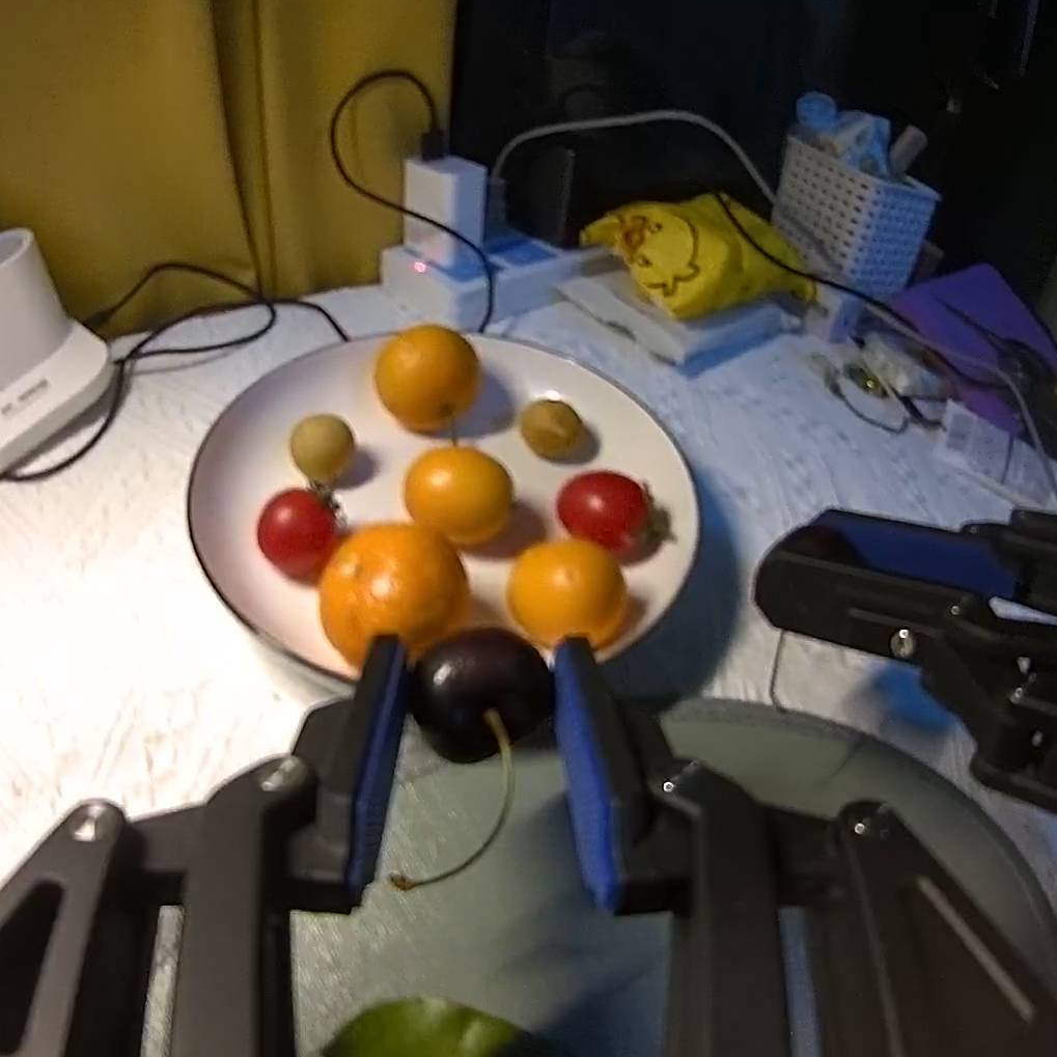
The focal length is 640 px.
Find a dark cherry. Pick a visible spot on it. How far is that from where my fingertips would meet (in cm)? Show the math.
Where the fingertips would meet: pixel (474, 664), depth ≈ 13.1 cm
Dark cherry: pixel (482, 696), depth ≈ 11.2 cm
Ahead = object depth − fingertip depth = 11.2 − 13.1 = -1.9 cm
Right of the fingertips ≈ 0.1 cm
Down from the fingertips ≈ 0.1 cm
Total distance = √(ahead² + right² + down²) = √((-1.9)² + 0.1² + 0.1²) = 1.9 cm
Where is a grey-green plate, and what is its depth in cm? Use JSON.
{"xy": [949, 826], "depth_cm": 14.9}
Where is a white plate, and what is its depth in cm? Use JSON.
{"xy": [233, 452], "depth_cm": 22.4}
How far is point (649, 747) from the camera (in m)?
0.088
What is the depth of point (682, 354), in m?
0.315
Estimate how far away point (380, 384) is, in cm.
24.7
